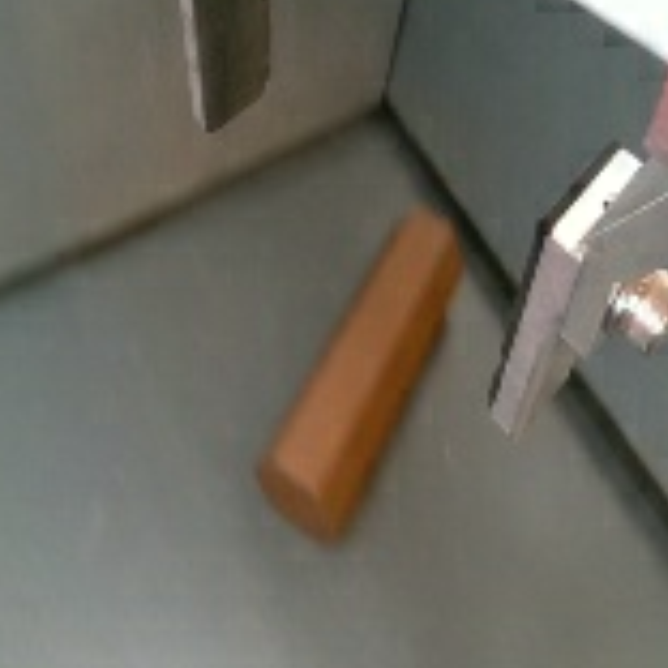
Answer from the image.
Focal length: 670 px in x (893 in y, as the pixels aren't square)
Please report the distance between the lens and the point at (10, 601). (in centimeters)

Looks like 21.4 cm.

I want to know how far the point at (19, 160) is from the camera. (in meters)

Estimated at 0.262 m.

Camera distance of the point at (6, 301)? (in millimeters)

The camera is 269 mm from the point at (6, 301).

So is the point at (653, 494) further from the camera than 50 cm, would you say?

No

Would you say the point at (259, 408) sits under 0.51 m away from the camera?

Yes

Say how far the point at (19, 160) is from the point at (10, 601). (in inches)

Around 5.0 in.

